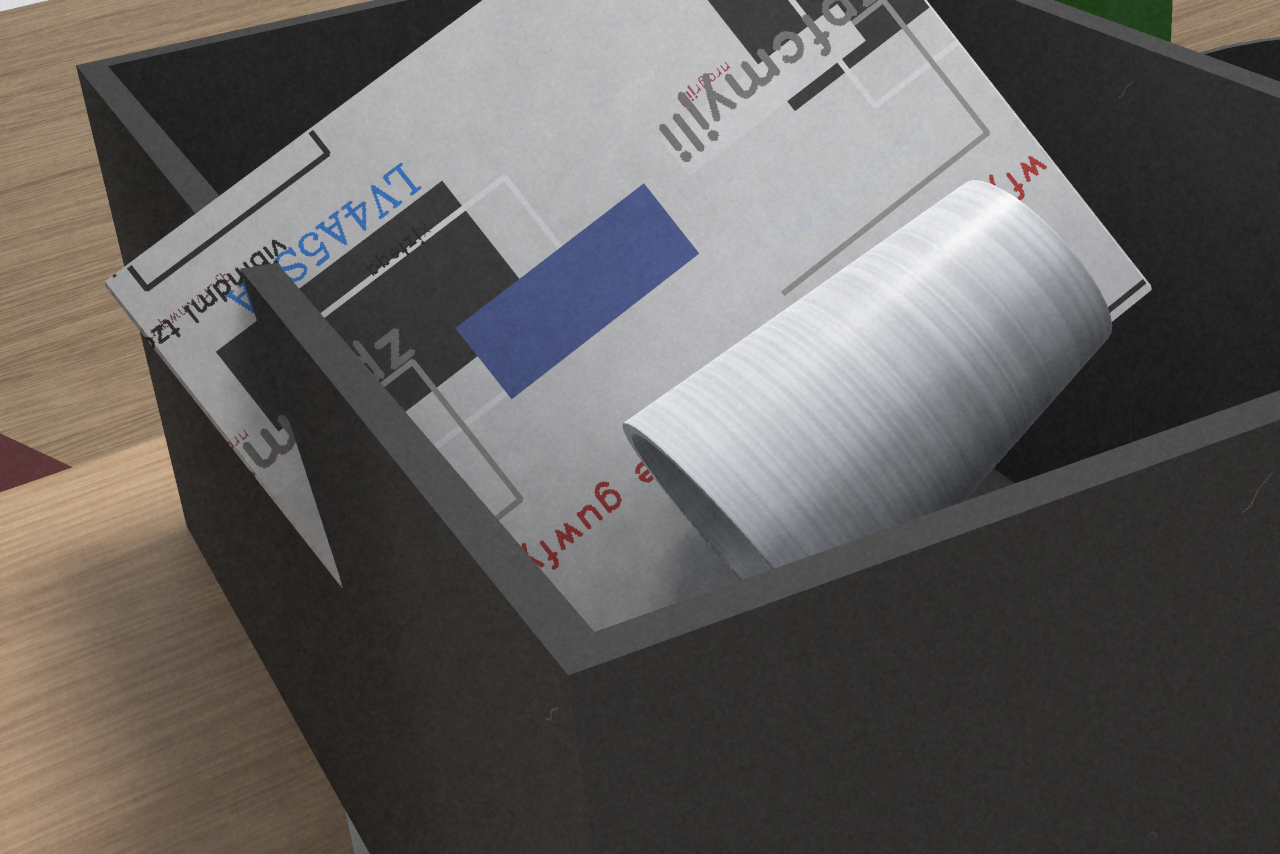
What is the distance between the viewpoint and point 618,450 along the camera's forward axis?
17.81 inches

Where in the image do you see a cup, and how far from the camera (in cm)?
(878, 386), 39.6 cm

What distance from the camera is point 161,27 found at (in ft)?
15.005

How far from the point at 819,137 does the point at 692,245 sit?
1.60 inches

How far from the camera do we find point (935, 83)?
466mm

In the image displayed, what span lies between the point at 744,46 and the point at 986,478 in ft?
0.792

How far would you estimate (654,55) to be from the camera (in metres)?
0.460

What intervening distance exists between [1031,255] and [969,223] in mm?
15

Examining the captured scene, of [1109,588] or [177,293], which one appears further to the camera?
[177,293]

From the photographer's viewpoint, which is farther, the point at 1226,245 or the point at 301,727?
the point at 301,727

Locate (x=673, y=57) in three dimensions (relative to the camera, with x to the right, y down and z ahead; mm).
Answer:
(8, -88, 460)

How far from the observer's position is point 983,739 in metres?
0.343

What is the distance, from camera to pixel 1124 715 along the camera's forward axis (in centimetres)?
35.7

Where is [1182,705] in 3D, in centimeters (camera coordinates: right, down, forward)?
(10.3, 5.3, 36.4)

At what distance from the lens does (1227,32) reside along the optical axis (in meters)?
3.841

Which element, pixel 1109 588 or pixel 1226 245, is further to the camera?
pixel 1226 245

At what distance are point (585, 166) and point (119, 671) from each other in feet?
0.837

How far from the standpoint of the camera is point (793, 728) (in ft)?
1.054
